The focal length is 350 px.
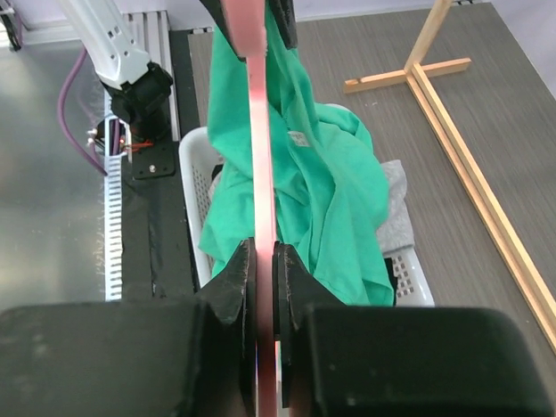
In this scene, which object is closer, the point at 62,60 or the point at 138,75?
the point at 138,75

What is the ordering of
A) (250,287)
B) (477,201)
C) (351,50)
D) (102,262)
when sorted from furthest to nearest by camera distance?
(351,50)
(477,201)
(102,262)
(250,287)

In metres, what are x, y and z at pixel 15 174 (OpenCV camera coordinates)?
(-0.439, -0.057, 0.577)

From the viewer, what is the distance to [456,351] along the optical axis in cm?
3.1

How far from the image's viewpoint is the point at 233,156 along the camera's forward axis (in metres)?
0.352

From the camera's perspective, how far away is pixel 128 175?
58.1 centimetres

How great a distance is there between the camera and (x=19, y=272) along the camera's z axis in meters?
0.512

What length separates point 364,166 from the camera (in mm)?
425

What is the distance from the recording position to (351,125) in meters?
0.497

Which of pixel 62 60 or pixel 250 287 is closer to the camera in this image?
pixel 250 287

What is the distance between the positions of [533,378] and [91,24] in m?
0.495

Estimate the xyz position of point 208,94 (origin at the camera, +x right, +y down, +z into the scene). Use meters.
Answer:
(-0.133, -0.216, 0.663)

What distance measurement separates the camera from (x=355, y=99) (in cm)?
67.0

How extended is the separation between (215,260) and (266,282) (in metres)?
0.314

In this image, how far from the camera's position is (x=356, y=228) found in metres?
0.405

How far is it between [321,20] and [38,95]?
1.925ft

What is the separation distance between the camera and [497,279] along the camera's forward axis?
0.536m

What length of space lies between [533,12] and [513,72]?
126 millimetres

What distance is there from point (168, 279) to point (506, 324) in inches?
20.73

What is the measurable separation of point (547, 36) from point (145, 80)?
2.516 feet

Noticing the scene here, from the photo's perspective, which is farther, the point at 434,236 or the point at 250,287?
the point at 434,236

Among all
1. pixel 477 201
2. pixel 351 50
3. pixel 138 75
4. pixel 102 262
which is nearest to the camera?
pixel 138 75

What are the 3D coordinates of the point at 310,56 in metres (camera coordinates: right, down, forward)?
(0.067, -0.311, 0.712)
